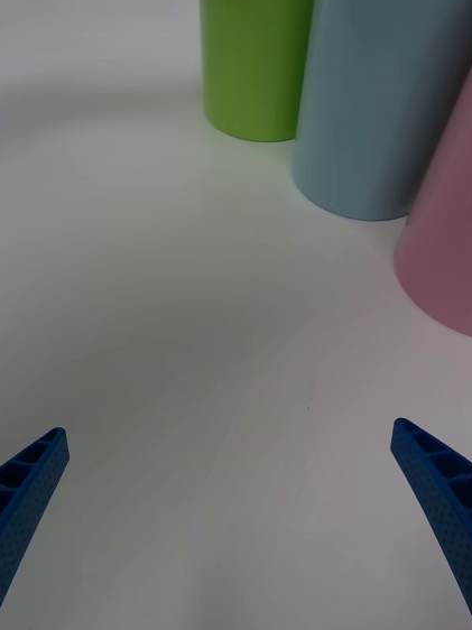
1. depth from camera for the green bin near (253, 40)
About 0.42 meters.
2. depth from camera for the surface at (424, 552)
About 0.27 meters.
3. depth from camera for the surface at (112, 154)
About 0.49 meters.
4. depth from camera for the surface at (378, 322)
About 0.37 meters.
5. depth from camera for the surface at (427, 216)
About 0.34 meters.
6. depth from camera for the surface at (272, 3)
About 0.39 meters.
